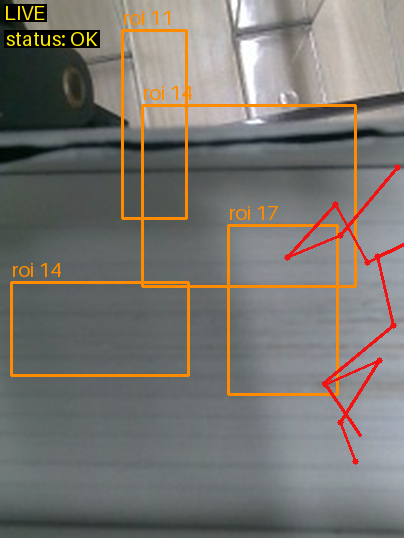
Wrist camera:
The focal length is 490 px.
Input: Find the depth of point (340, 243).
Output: 2 in
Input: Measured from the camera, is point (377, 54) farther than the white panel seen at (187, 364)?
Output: yes
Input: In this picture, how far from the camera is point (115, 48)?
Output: 10 in
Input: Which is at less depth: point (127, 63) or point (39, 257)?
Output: point (39, 257)
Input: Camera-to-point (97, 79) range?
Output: 10 in
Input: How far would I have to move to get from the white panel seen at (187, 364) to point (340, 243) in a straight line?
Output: 1 in
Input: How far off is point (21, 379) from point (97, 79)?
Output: 9 in
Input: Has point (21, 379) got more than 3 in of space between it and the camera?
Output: no
